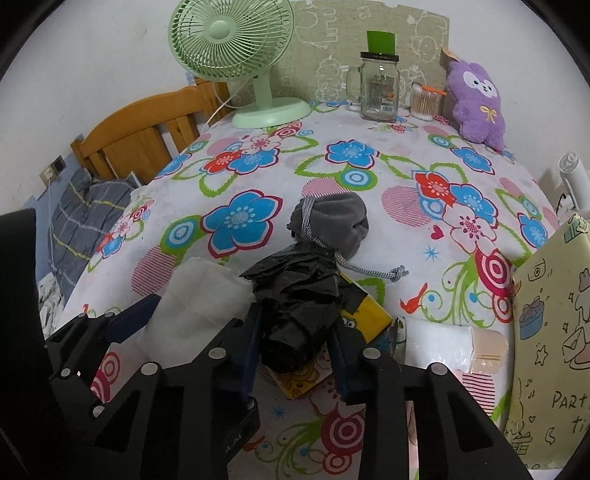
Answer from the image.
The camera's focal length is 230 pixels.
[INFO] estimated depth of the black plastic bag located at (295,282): 0.107 m.
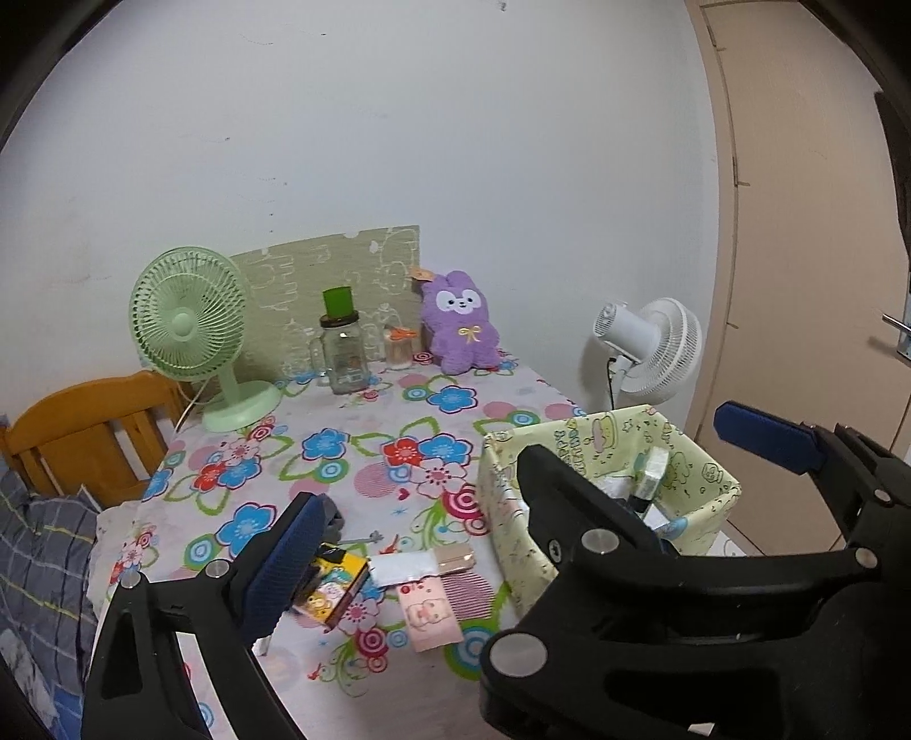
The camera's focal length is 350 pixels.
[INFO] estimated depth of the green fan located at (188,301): 0.380 m.
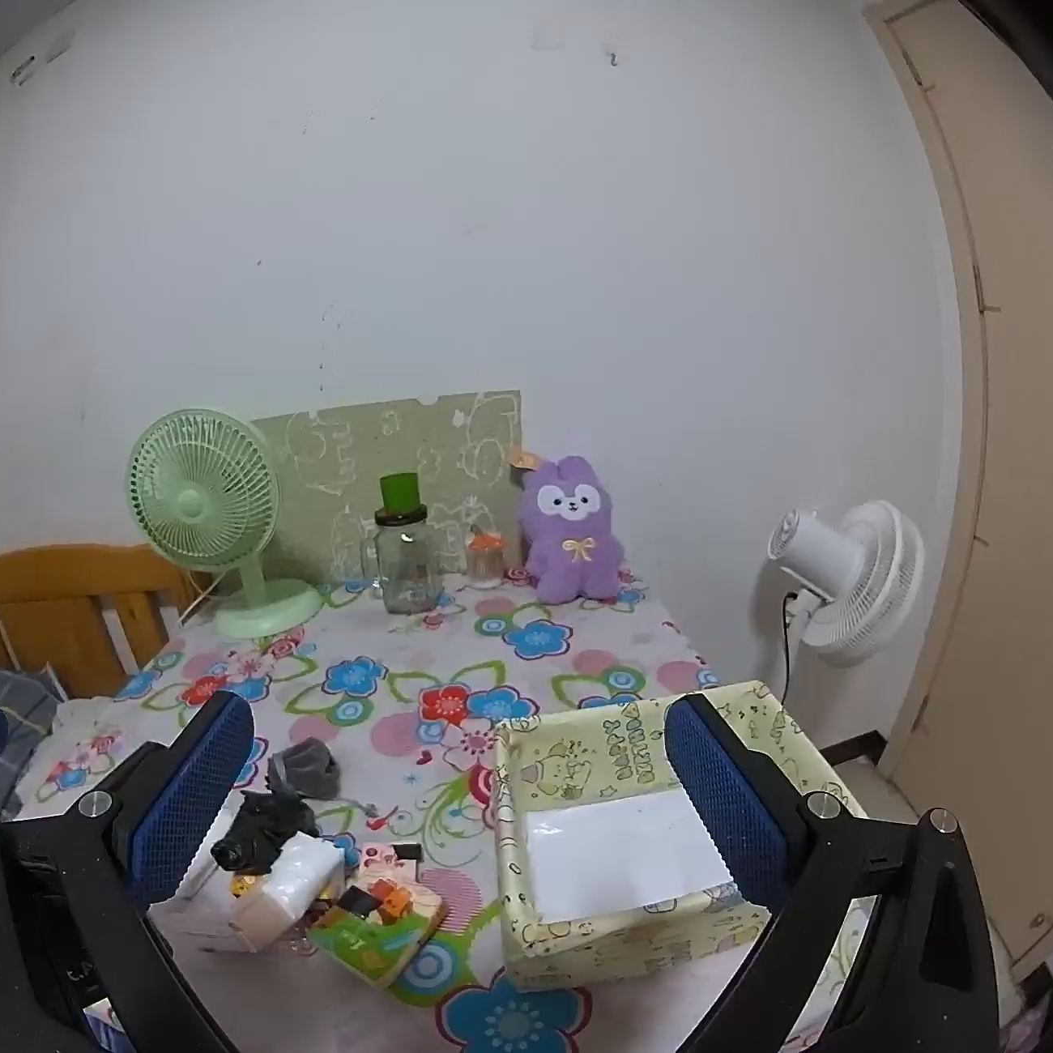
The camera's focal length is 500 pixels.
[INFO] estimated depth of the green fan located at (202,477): 0.541 m.
